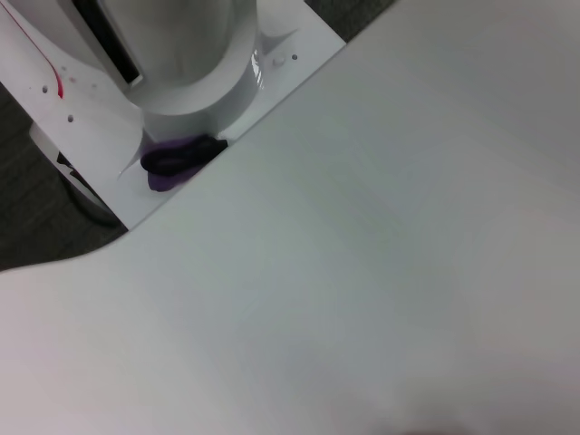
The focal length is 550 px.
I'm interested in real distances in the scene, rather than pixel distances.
A straight line from the spot at pixel (497, 315) to the spot at pixel (250, 176) would be 4.3in long.
The spot at pixel (324, 303) lies at a distance from the spot at pixel (23, 248) of about 36.7in.
The z-distance from the camera to the spot at pixel (23, 248) is 39.2in.
The depth of the spot at pixel (260, 263) is 8.4in.
The actual distance between the spot at pixel (120, 214) and the spot at pixel (419, 107) is close to 22.8in.
Seen from the camera, the spot at pixel (120, 214) lies at a depth of 28.8in.
